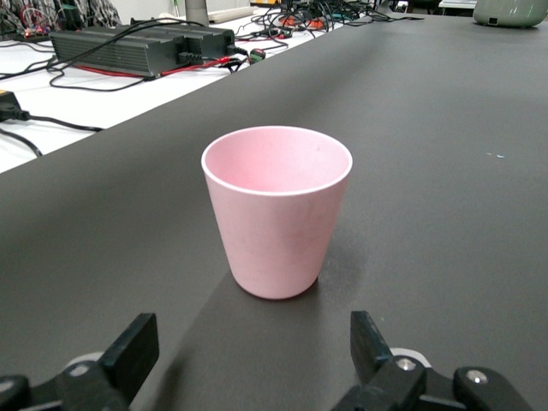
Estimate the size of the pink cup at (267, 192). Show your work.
Actual span ≈ 9.8 cm
Opposite edges: (241, 286), (286, 127)
Span in the image = √((286 − 241)² + (286 − 127)²) = 165 px
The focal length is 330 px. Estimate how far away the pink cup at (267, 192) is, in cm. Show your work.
Distance from the camera = focal length × actual span / span in the image = 330 × 9.8 / 165 = 19.6 cm
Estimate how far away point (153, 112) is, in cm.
45.8
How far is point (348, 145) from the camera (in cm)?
37.3
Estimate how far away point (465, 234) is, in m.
0.25
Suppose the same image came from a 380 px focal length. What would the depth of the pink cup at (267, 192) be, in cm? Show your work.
Distance from the camera = focal length × actual span / span in the image = 380 × 9.8 / 165 = 22.6 cm
